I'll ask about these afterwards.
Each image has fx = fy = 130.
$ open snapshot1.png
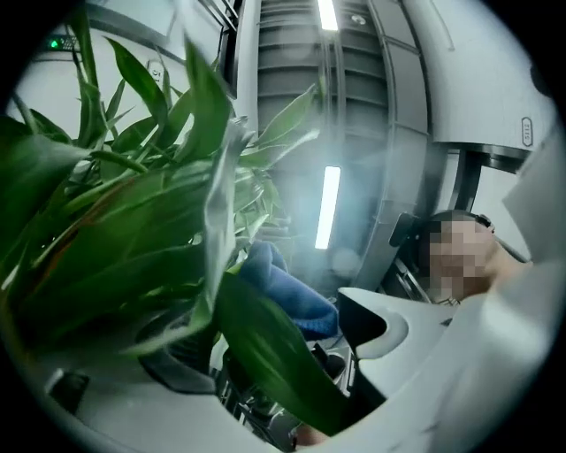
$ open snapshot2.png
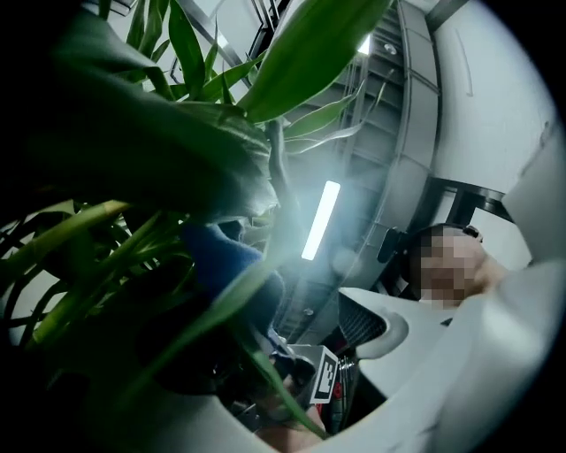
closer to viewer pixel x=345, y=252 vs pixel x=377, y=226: pixel x=377, y=226
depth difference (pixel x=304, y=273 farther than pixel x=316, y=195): 0.6 meters
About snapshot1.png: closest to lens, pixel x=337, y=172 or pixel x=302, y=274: pixel x=337, y=172
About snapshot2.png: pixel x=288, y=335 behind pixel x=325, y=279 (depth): 1.1 meters
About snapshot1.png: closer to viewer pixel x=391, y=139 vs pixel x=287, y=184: pixel x=391, y=139
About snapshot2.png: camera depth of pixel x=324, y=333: 2.9 meters
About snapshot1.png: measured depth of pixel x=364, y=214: 2.0 meters
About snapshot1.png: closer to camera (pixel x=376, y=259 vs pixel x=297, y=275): pixel x=376, y=259
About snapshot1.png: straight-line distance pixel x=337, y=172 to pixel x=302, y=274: 2.1 meters
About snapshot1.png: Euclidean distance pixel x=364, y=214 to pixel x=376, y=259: 0.8 meters
